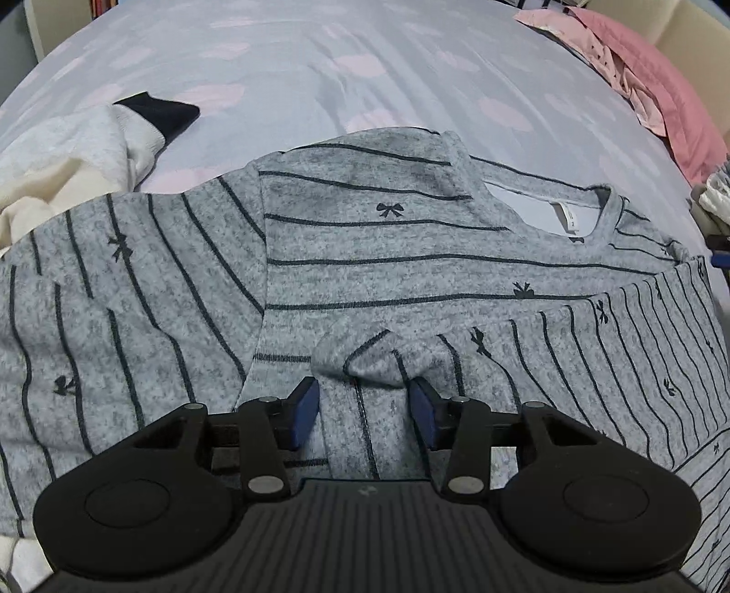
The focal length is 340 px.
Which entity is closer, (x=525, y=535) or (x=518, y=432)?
(x=525, y=535)

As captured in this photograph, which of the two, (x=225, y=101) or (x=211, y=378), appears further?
(x=225, y=101)

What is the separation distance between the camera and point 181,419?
85 millimetres

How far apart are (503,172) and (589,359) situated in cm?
16.5

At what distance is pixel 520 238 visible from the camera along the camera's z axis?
226mm

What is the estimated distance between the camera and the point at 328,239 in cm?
19.2

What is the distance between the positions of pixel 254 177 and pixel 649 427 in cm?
30.8

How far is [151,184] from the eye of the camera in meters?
0.199

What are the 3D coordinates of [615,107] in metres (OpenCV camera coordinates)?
(0.525, -0.425, 0.493)

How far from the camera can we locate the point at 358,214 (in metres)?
0.202

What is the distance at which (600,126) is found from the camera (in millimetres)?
396

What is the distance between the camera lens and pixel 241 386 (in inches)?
5.42

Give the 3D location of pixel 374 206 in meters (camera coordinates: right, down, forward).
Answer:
(0.003, -0.062, 0.207)

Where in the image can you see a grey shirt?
[387,238]

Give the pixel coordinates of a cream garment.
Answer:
(68, 154)

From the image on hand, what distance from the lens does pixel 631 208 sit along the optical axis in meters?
0.270

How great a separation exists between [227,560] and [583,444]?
88 millimetres

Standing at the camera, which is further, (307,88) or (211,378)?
(307,88)

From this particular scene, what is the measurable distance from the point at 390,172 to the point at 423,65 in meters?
0.260
